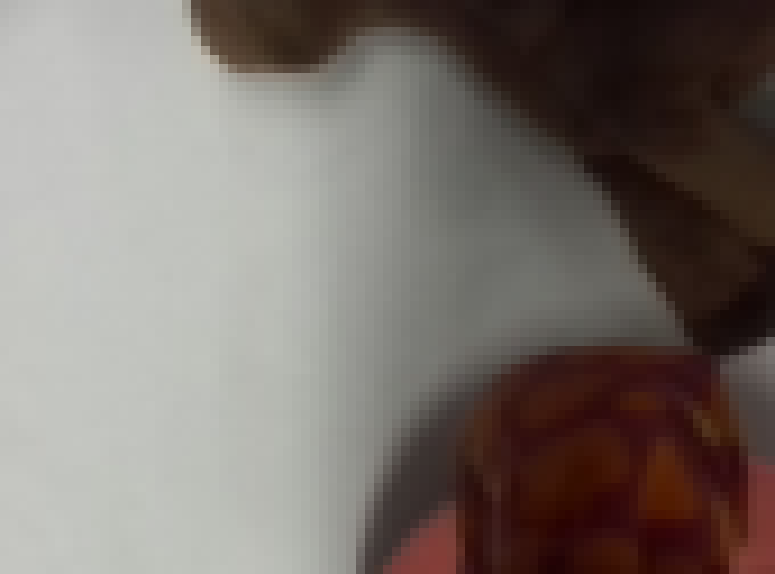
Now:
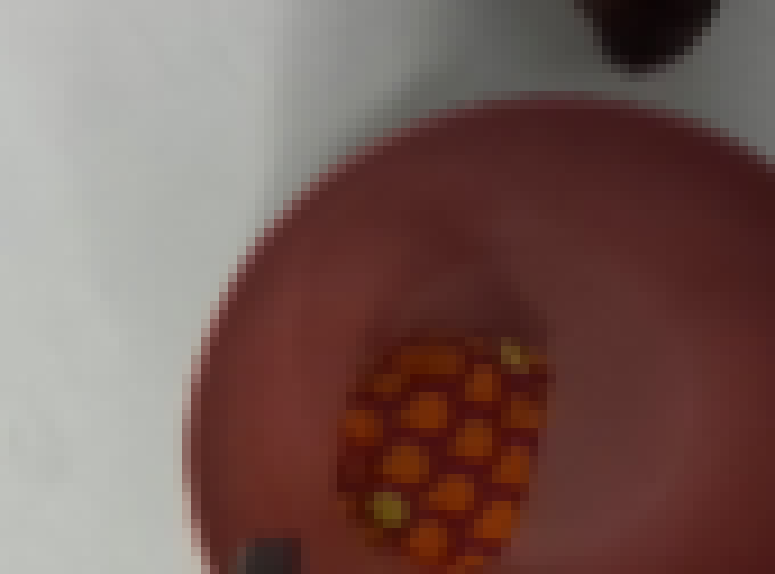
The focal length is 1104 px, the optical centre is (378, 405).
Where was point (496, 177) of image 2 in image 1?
hidden
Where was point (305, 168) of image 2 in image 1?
[420, 427]
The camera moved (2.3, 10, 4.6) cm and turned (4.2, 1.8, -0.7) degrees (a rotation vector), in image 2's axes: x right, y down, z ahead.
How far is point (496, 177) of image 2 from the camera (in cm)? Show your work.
Match in image 1: hidden, so can't triangulate
Depth by eye ≈ 28.8 cm
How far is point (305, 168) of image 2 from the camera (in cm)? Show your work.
Match in image 1: (420, 427)
Lens distortion: small
With the camera's turn undone = (420, 427) rotated by (-4.2, -1.8, 0.7) degrees = (385, 508)
Parallax in y = 508 − 168 = 340 px
Pixels from centre = 508 − 405 = 103 px
Depth = (focal length × move down − pixels from centre × move ahead) ÷ parallax = (1104 × 10 − 103 × 4.6) ÷ 340 = (11040 − 473.8) ÷ 340 = 10566.2 ÷ 340 = 31.1 cm
